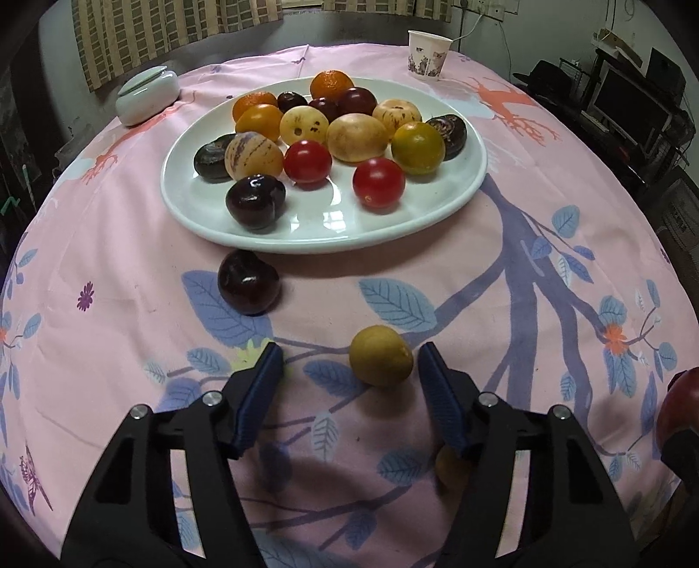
Estimate the true distance between the spot at column 540, row 326 and the spot at column 464, row 78. Use inches.
=> About 17.7in
Estimate the true distance between the spot at column 378, row 465 and the spot at column 129, row 198. Use inches.
=> About 11.7in
Estimate the true distance between the spot at column 322, row 227 and the spot at column 531, row 258. Use inches.
=> About 5.5in
Depth of the spot at column 563, row 163 from the viewer in inches?
=> About 8.4in
Estimate depth: the spot at column 531, row 258. Use inches.
=> About 5.9in
What distance separates the spot at column 540, row 326 from the camera in inches?
=> About 5.0in
Given the spot at column 322, row 227 and the spot at column 378, row 465, return the one farther from the camera.
=> The spot at column 322, row 227
Are the camera and the spot at column 464, row 78 separated by more than 8in? Write 1 for yes and 0 for no.
=> 1
